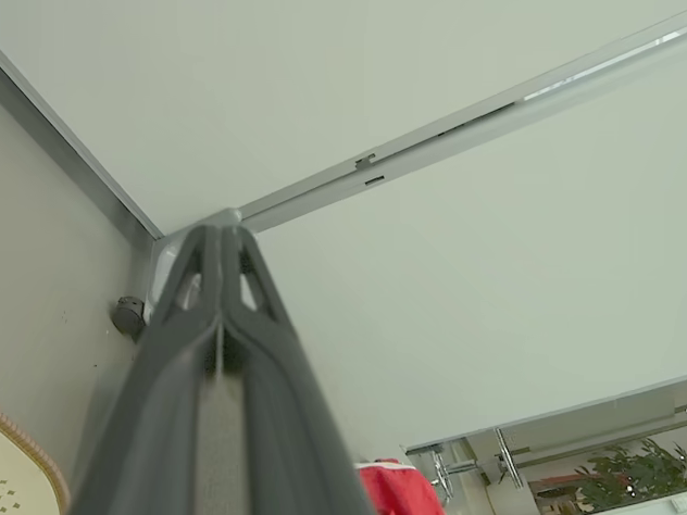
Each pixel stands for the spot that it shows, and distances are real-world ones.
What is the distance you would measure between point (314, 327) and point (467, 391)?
18.40 inches

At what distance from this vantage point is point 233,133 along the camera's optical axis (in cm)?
85.9

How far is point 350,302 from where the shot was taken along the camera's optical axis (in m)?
1.183

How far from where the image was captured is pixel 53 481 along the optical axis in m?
0.461

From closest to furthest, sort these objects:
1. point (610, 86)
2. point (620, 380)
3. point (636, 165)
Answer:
point (610, 86), point (636, 165), point (620, 380)

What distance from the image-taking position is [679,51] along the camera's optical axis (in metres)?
0.901

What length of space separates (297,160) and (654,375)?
1.089 m

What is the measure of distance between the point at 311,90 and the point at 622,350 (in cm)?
100.3

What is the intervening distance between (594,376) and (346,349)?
61.6cm

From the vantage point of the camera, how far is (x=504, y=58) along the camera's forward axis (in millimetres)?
856

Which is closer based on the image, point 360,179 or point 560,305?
point 360,179

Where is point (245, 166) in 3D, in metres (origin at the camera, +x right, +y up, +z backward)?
(-0.165, 0.157, -0.909)

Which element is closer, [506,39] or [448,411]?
[506,39]

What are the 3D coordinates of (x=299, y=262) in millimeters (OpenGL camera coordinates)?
(-86, -9, -1085)

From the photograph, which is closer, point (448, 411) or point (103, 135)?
point (103, 135)

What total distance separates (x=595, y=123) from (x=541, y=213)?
186 millimetres

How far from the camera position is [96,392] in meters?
0.764

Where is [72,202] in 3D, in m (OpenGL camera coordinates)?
(-0.468, 0.094, -0.861)

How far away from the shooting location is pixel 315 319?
3.964 ft

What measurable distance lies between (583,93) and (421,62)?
0.876ft

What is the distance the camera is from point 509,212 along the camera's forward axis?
1073 mm

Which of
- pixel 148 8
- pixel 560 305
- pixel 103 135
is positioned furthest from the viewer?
pixel 560 305

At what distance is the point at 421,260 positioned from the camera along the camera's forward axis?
1126 millimetres
